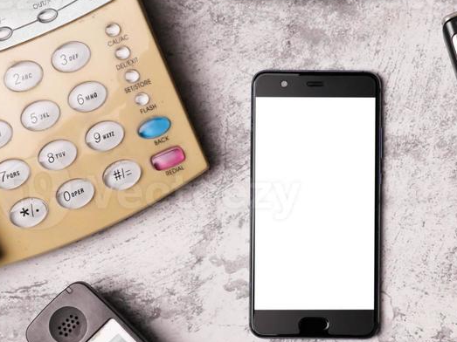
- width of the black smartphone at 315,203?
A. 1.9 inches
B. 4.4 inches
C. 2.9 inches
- C.
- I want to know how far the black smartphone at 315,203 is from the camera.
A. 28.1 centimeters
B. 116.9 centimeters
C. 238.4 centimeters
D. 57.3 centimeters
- D.
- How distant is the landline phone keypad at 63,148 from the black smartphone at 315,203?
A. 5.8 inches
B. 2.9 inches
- A.
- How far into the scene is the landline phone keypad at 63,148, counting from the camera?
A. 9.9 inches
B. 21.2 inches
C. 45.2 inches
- B.
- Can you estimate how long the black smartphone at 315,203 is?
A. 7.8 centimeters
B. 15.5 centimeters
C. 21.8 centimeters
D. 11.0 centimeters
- B.
